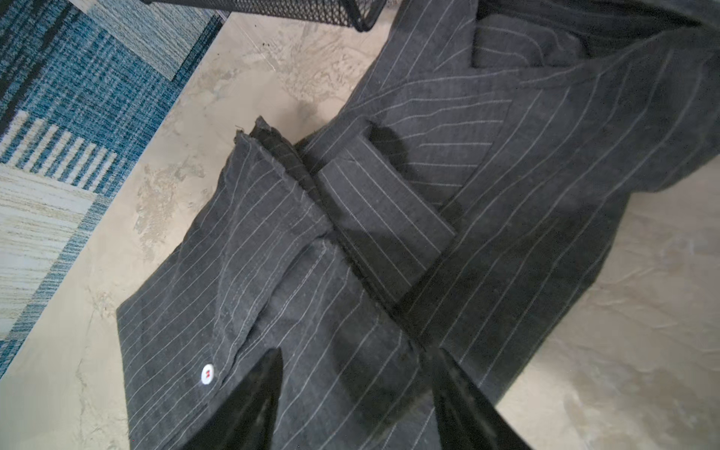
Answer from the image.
Q: If someone blew on the white button seen at 208,371 from the side facing the middle of the photo, which way would it drift in the image, right or left?
A: left
Q: If a hand at the photo's centre reaches for the white button seen at 208,371, does it go left or right?
A: left
